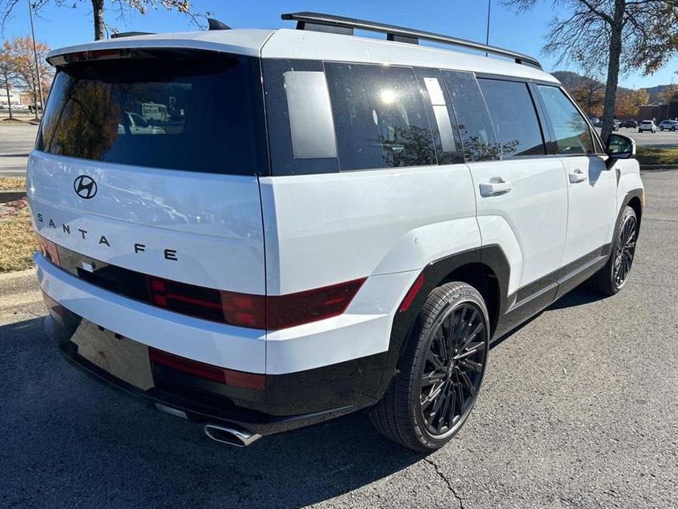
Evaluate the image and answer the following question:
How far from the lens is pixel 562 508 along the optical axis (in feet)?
7.61

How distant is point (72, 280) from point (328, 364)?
52.7 inches

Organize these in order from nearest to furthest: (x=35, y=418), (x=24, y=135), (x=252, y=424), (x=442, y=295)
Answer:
(x=252, y=424), (x=442, y=295), (x=35, y=418), (x=24, y=135)

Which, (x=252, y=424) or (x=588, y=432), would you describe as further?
(x=588, y=432)

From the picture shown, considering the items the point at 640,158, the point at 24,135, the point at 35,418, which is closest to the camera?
the point at 35,418

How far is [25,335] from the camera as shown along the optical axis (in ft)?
13.2

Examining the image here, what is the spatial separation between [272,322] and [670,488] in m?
2.07

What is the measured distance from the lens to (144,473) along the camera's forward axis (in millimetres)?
2538

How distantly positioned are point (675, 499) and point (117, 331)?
2626 millimetres

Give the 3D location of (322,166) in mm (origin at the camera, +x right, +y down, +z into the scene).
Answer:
(-65, -340, 2011)

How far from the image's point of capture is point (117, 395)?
326cm

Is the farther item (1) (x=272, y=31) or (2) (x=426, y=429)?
(2) (x=426, y=429)

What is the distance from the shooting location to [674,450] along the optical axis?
8.87ft

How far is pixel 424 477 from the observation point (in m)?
2.54

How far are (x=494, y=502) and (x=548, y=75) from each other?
310 cm

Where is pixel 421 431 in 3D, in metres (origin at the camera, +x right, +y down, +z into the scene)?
(0.40, 0.86, 2.54)

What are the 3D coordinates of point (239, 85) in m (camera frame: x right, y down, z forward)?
(-0.37, -0.63, 1.93)

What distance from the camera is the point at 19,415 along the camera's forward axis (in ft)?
9.94

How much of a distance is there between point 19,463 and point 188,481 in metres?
0.88

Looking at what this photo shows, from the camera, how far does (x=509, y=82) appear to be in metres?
3.33

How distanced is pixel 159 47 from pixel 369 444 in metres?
2.16

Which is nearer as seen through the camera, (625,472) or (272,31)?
(272,31)

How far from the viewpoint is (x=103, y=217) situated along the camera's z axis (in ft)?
7.28
